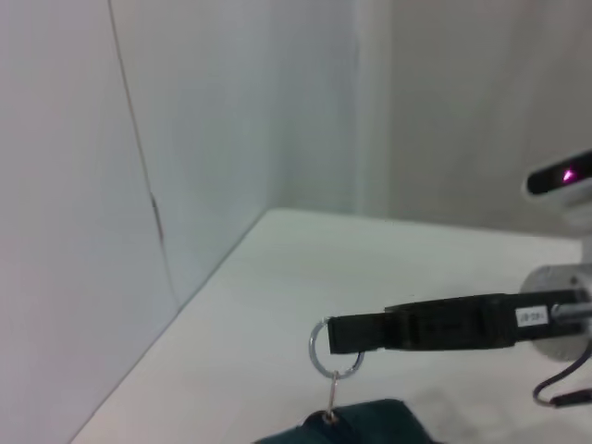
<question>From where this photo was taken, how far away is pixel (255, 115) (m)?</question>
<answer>0.720</answer>
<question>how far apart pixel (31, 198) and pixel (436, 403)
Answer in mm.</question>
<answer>380</answer>
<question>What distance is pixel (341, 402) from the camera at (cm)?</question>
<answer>52.0</answer>
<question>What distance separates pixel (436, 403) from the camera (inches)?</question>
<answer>20.3</answer>
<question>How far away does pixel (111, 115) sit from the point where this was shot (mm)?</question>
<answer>466</answer>
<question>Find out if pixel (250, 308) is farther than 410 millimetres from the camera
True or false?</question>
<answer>true</answer>
